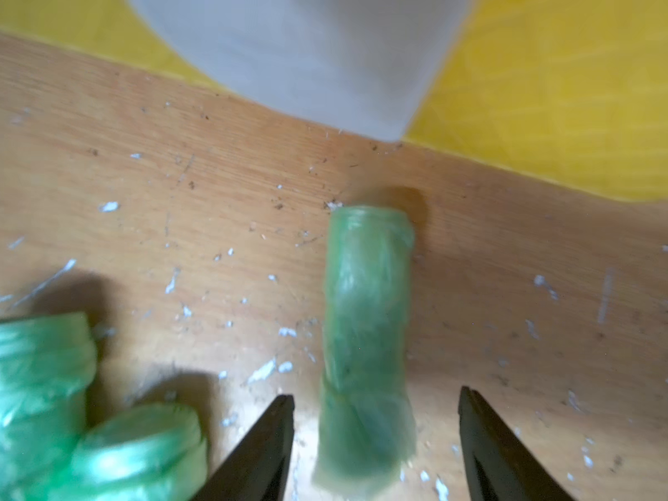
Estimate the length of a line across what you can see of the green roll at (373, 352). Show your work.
Actual size ~ 3.3 cm
Opposite edges: (324, 349), (404, 354)
Apparent size = sqrt((404 - 324)**2 + (354 - 349)**2) = 80 px
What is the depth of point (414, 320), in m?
0.145
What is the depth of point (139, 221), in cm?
13.2
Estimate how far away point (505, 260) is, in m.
0.155
